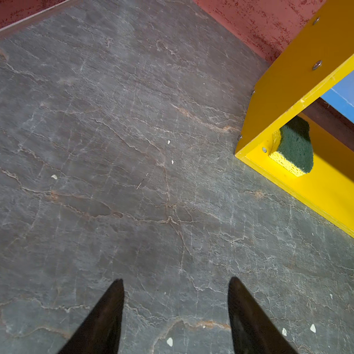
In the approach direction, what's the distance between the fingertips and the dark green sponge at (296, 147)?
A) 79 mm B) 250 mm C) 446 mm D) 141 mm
B
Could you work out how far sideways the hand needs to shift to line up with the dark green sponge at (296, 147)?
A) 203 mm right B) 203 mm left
A
